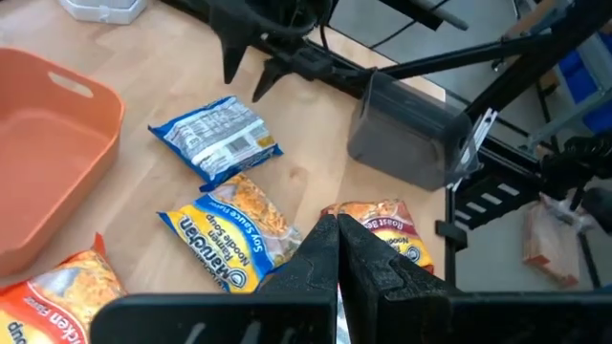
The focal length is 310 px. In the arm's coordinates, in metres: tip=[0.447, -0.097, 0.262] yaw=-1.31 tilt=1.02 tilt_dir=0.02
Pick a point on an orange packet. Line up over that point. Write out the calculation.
Orange packet: pixel (52, 304)
Spot straight below the gripper: (223, 335)
Error right in the image ≈ -0.143 m
Error up in the image ≈ 0.010 m
Image right, in the arm's axes = (cos(yaw), sin(yaw)) = (cos(-1.31), sin(-1.31)) = (0.258, -0.966)
Image up, in the arm's axes = (-sin(yaw), cos(yaw)) = (0.966, 0.258)
Move = error right × image right + error up × image up = -0.143 × (0.258, -0.966) + 0.010 × (0.966, 0.258) = (-0.027, 0.141) m
Target = tip + move = (0.447, -0.097) + (-0.027, 0.141) = (0.420, 0.044) m
Distance to move = √((-0.027)² + 0.141²) = 0.144 m
Lined up before the move (within 0.02 m)? 0.144 ≥ 0.02, so no
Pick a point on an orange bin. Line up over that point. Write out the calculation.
Orange bin: pixel (60, 110)
Spot straight below the gripper: (223, 335)
Error right in the image ≈ -0.224 m
Error up in the image ≈ 0.217 m
Image right, in the arm's axes = (cos(yaw), sin(yaw)) = (cos(-1.31), sin(-1.31)) = (0.258, -0.966)
Image up, in the arm's axes = (-sin(yaw), cos(yaw)) = (0.966, 0.258)
Move = error right × image right + error up × image up = -0.224 × (0.258, -0.966) + 0.217 × (0.966, 0.258) = (0.152, 0.272) m
Target = tip + move = (0.447, -0.097) + (0.152, 0.272) = (0.599, 0.175) m
Distance to move = √(0.152² + 0.272²) = 0.312 m
Lined up before the move (within 0.02 m)? 0.312 ≥ 0.02, so no
